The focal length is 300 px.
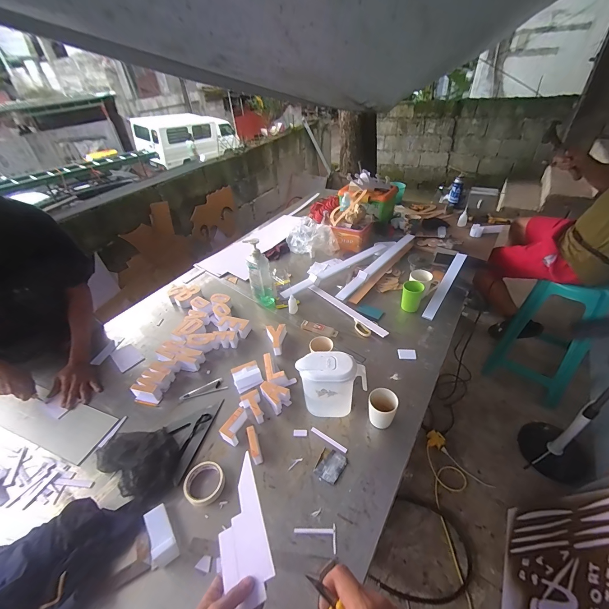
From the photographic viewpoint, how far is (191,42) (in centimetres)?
106.5

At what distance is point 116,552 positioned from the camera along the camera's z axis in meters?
0.635

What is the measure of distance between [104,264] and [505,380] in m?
2.574

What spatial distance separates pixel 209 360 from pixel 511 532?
53.86 inches

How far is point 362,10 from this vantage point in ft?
3.774

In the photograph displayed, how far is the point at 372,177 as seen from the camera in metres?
1.668

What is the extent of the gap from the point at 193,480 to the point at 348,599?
57.0 centimetres

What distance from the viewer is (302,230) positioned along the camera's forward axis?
1483 mm

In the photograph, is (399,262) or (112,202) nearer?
(399,262)

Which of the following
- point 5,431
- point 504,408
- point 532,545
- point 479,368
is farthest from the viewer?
point 479,368

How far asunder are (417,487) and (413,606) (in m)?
0.395

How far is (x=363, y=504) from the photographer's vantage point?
0.671m

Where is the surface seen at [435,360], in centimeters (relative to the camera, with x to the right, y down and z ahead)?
(42.5, 18.0, 96.1)

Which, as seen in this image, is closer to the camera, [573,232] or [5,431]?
[5,431]

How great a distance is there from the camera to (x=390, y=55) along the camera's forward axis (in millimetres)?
1561

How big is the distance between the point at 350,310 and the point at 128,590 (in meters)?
0.963

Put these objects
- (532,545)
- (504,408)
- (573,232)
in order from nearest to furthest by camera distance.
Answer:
(532,545) < (573,232) < (504,408)

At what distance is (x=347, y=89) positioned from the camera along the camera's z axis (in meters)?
1.767

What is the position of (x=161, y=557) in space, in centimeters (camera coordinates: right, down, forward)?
(-30.2, 53.4, 62.8)

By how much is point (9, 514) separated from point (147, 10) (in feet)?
4.773

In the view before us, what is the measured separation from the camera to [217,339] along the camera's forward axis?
3.569ft

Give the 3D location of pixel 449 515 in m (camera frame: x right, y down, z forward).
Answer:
(0.612, 0.892, 1.258)
